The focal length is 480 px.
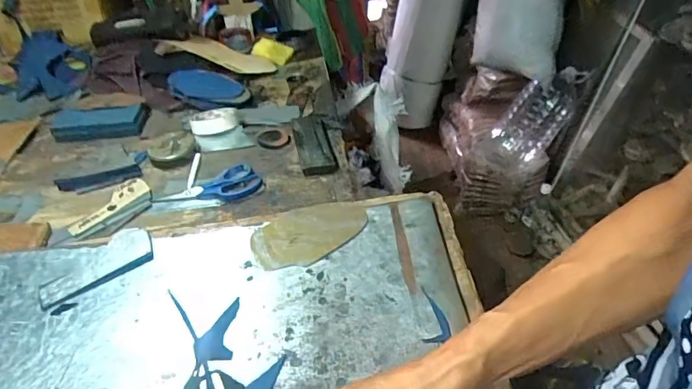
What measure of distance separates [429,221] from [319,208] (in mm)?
141

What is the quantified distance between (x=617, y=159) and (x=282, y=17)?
135.1 cm

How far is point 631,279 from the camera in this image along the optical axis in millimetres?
343

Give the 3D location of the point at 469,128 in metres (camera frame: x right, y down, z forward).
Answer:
(0.524, -0.281, 2.037)

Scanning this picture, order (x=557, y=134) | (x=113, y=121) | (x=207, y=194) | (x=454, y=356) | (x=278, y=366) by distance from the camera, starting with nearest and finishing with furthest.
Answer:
(x=454, y=356), (x=278, y=366), (x=207, y=194), (x=113, y=121), (x=557, y=134)

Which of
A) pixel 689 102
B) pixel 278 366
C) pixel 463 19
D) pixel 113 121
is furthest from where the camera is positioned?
pixel 463 19

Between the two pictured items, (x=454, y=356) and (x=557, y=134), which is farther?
(x=557, y=134)

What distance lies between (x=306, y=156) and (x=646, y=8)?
47.60 inches

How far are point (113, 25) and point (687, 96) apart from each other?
5.286 ft

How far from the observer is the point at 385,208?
0.61 metres

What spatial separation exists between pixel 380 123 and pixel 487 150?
74.5 centimetres

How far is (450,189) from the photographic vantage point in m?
2.04

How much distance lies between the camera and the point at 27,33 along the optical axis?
3.513 feet

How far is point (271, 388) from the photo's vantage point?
1.506 ft

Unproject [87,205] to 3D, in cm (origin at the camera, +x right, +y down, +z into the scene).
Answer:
(-39.0, 1.6, 72.8)

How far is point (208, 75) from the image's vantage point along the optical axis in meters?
0.98

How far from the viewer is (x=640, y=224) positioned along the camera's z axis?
0.34 metres

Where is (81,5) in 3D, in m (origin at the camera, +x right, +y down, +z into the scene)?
(-0.580, -0.415, 1.058)

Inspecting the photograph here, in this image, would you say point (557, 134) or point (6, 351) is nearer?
point (6, 351)

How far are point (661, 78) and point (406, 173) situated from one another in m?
0.96

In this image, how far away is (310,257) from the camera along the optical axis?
0.57 metres

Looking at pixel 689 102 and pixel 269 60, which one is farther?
pixel 689 102

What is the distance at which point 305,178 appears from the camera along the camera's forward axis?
28.89 inches
